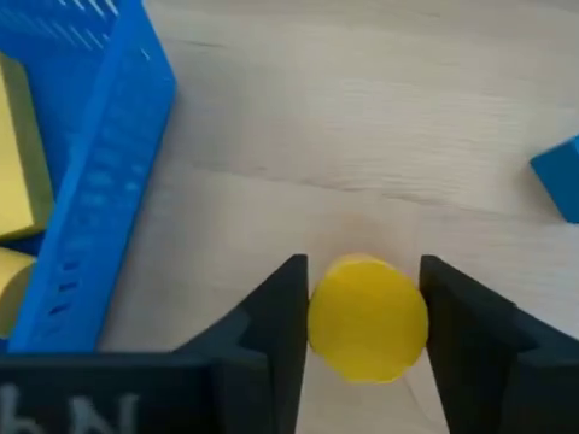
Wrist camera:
So which is further, the spot at (544,224) or the spot at (325,328)? Tell me briefly.
The spot at (544,224) is the more distant one.
So which is further, the spot at (562,259) or the spot at (373,357)? Tell me briefly.
The spot at (562,259) is the more distant one.
what depth is the spot at (205,146) at
In centimeters, please. Tell me briefly.
16.4 cm or so.
I'd like to know the distance between the spot at (205,146) and the spot at (167,91). In centimeters, please. Tell me briefly.
Straight line: 2.6 cm.
How far apart, point to point, are the spot at (373,357) and the spot at (544,224)? In centimeters, please. Tell me briefly.
About 9.9 cm, straight-line.
